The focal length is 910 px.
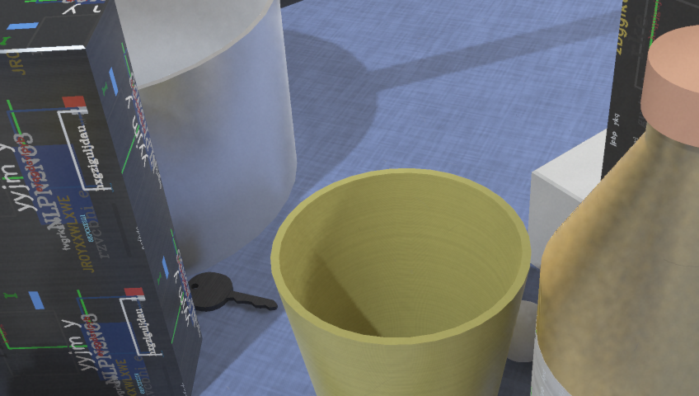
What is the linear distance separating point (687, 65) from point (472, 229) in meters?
0.163

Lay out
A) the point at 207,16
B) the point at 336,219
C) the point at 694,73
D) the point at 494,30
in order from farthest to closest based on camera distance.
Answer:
the point at 494,30 > the point at 207,16 > the point at 336,219 > the point at 694,73

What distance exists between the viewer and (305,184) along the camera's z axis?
0.522 m

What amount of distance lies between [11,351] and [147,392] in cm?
5.9

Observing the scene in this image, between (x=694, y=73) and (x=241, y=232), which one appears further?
(x=241, y=232)

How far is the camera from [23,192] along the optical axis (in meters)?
0.330

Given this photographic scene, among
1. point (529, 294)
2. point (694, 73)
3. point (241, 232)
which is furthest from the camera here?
point (241, 232)

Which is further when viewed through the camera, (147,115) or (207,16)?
(207,16)

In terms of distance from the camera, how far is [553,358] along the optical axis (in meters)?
0.238

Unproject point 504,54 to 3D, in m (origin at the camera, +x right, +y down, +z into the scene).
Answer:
(0.105, -0.097, 0.616)

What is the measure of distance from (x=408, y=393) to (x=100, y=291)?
0.134m

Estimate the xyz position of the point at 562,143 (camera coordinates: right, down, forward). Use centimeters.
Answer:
(12.4, -3.2, 53.3)

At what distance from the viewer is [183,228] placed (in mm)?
450

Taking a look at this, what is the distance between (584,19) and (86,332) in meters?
0.425

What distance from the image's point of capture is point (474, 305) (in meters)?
0.365

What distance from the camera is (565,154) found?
0.430m

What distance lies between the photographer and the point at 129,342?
379mm

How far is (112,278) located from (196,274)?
11.5 cm

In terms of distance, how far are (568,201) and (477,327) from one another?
5.57 inches

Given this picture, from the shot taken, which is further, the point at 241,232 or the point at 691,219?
the point at 241,232

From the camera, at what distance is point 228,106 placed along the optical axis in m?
0.431

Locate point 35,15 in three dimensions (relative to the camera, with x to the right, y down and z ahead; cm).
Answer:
(-10.7, -6.2, 31.1)

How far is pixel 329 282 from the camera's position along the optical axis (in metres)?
0.362
